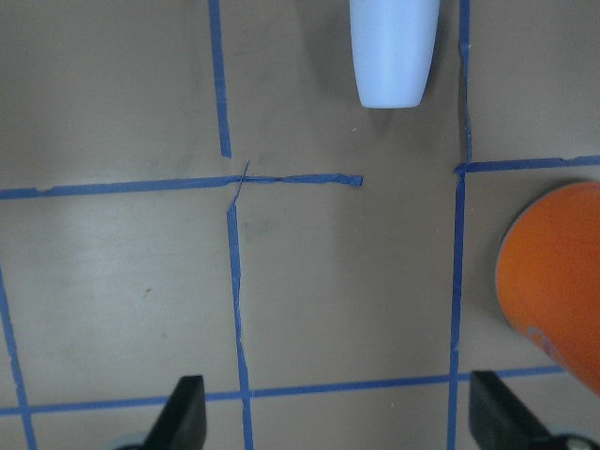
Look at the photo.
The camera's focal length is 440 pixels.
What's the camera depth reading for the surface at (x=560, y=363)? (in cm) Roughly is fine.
39 cm.
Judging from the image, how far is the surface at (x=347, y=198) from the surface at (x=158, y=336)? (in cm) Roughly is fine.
25 cm.
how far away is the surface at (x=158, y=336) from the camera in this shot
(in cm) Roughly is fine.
47 cm.
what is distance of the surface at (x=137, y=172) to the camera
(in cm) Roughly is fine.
43 cm.
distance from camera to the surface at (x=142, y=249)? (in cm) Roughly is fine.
45 cm.
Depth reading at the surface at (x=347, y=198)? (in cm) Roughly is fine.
45 cm.
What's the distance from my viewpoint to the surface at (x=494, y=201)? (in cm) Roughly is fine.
46 cm.
